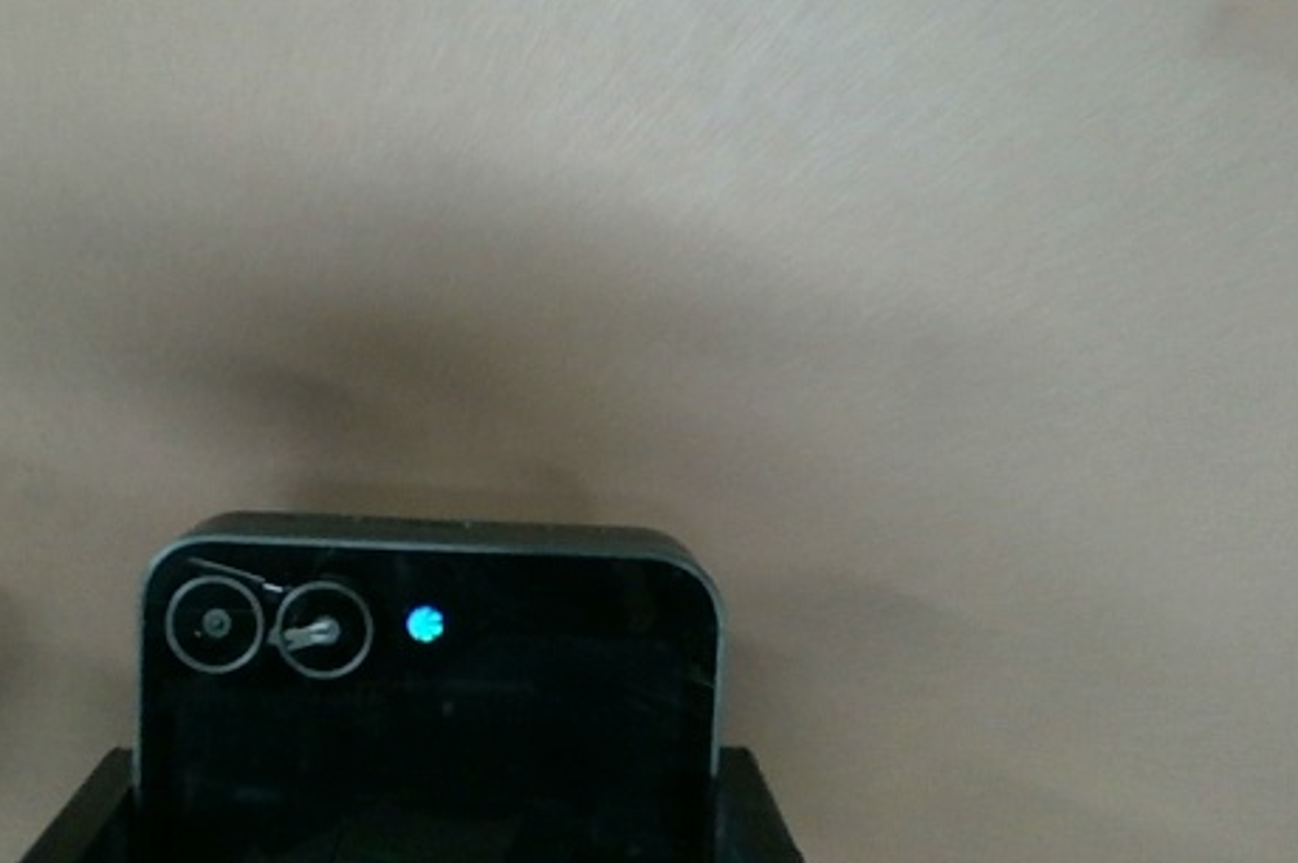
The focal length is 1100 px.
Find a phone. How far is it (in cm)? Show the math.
Location: (427, 743)
Edges: (136, 773), (708, 795)
Size in the image = √((708 - 136)² + (795 - 773)²) = 572 px
Real size ≈ 7.1 cm
Distance = focal length × real size / size in the image = 1100 × 7.1 / 572 = 13.7 cm
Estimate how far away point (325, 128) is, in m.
0.177
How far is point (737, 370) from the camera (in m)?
0.181
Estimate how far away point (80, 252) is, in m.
0.184
